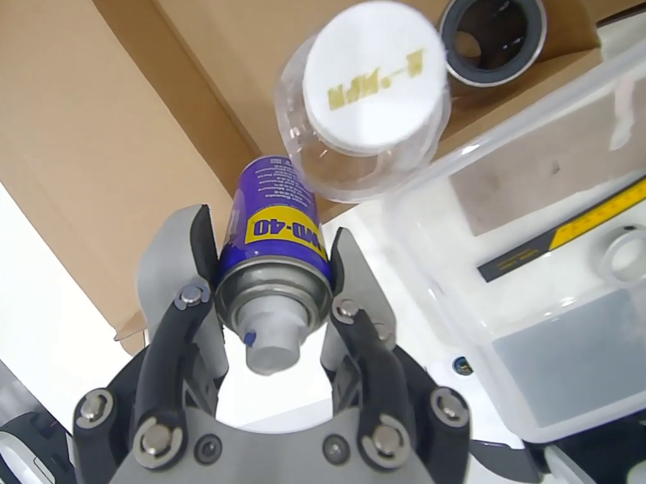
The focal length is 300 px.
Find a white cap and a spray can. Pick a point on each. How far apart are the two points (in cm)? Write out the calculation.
White cap: pixel (271, 325), depth ≈ 9.7 cm
Spray can: pixel (274, 288), depth ≈ 10.2 cm
Gap in the image plane ≈ 1.1 cm
Depth gap = 10.2 - 9.7 = 0.5 cm
Total distance = √(gap in the image plane² + depth gap²) = √(1.1² + 0.5²) = 1.2 cm
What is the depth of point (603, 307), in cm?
23.2
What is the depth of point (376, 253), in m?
0.264
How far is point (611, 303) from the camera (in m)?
0.230
